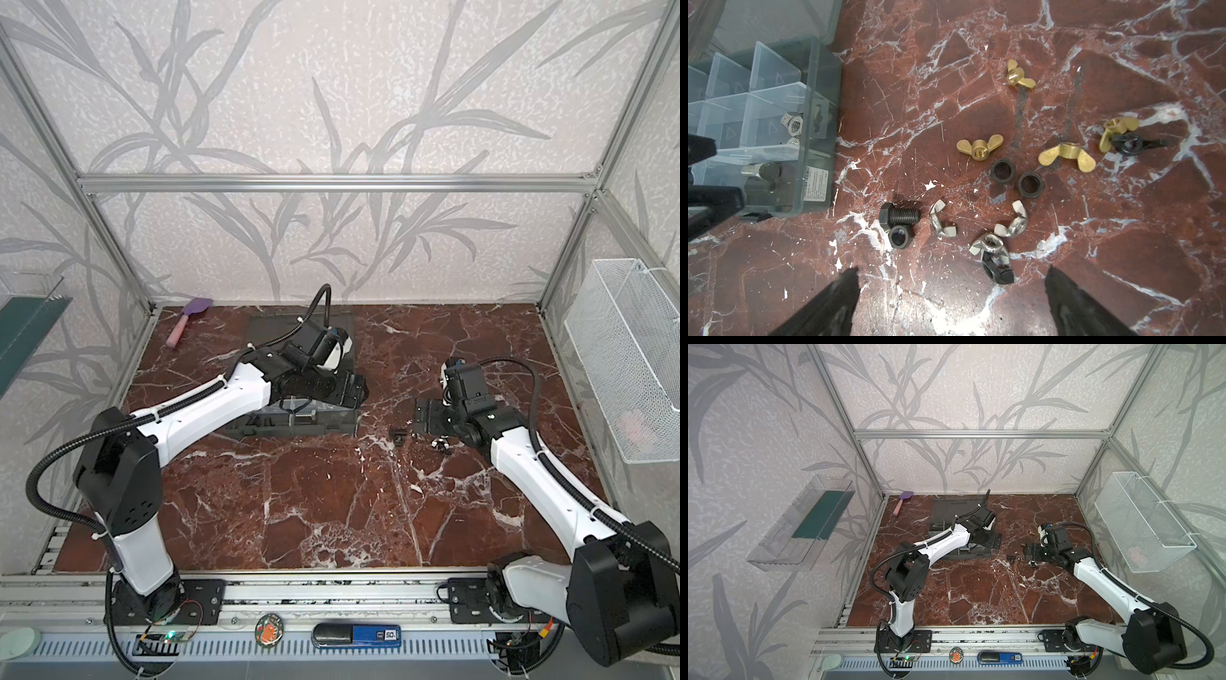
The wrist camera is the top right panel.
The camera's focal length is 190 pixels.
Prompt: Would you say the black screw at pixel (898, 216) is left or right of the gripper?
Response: left

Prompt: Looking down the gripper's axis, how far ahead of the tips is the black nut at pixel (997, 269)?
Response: 5.3 cm

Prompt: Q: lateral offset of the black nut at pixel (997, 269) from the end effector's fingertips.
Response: right by 4.4 cm

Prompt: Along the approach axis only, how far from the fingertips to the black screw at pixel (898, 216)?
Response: 9.7 cm

